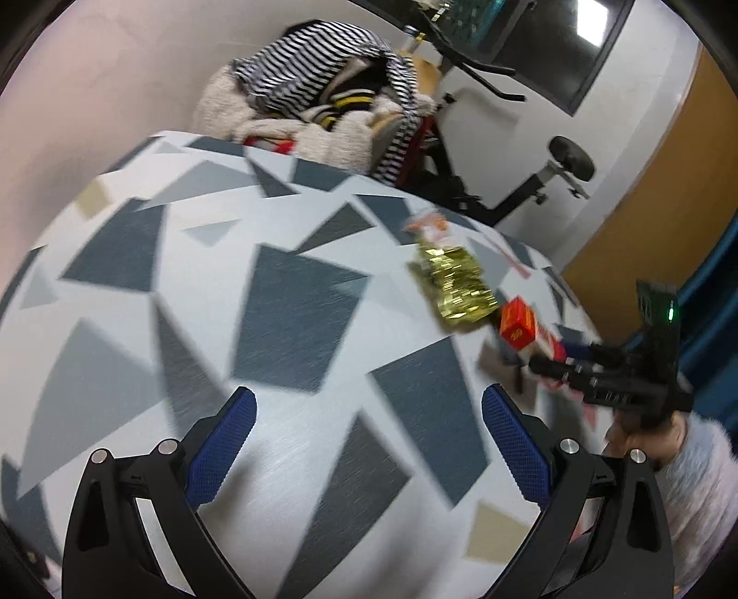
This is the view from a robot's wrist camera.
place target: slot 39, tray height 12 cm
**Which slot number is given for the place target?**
Slot 39

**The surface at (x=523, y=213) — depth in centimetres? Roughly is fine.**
110 centimeters

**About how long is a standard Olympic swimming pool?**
A standard Olympic swimming pool is 50 metres long.

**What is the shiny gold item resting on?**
The geometric-patterned table

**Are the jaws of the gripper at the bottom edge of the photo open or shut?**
The jaws are open, with a wide gap between them.

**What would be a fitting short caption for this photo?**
Two grippers at a patterned table

